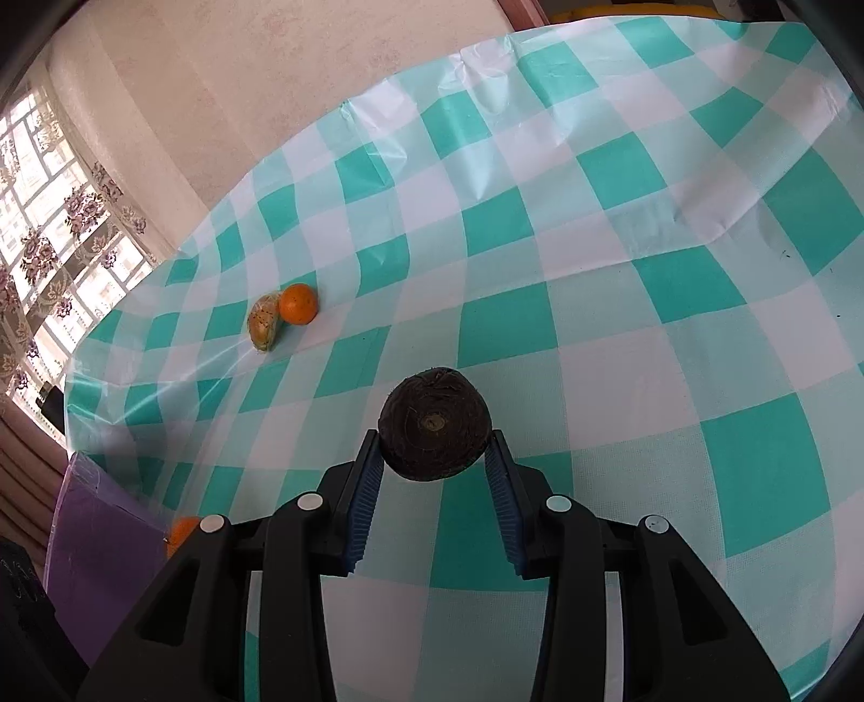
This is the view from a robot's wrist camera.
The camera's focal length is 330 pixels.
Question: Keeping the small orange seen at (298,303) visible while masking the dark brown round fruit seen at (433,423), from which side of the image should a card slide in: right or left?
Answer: Right.

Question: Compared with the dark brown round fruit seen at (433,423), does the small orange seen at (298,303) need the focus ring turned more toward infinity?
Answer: Yes.

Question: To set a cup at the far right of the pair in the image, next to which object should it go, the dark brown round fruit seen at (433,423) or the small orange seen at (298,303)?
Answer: The dark brown round fruit.

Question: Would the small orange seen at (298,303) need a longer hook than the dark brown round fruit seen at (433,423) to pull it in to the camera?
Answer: Yes.

